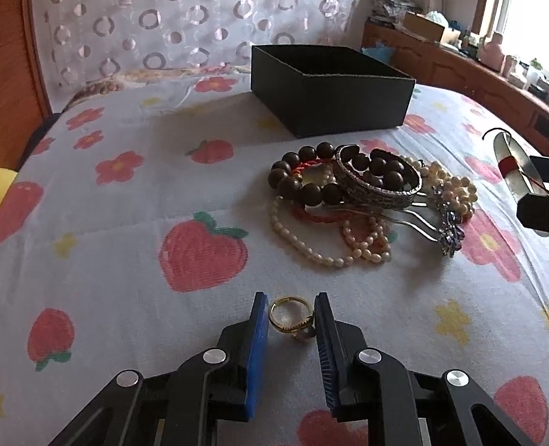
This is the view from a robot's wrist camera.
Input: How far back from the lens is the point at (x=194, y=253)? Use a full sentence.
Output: The distance between the lens and the point at (x=194, y=253) is 5.9 inches.
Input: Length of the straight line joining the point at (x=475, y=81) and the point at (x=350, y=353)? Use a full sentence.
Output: Measured point to point, the point at (x=475, y=81) and the point at (x=350, y=353) are 64.5 inches apart.
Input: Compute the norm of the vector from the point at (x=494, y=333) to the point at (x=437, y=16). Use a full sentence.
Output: From the point at (x=494, y=333) to the point at (x=437, y=16) it is 77.4 inches.
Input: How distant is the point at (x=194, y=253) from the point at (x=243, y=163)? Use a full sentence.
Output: The segment joining the point at (x=243, y=163) and the point at (x=194, y=253) has a length of 3.4 inches.
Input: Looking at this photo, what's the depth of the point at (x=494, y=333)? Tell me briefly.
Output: The point at (x=494, y=333) sits 4.6 inches from the camera.
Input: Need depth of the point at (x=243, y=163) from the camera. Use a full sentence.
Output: From the look of it, the point at (x=243, y=163) is 8.2 inches from the camera.
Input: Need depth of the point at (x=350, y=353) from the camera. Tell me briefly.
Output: The depth of the point at (x=350, y=353) is 3.1 inches.
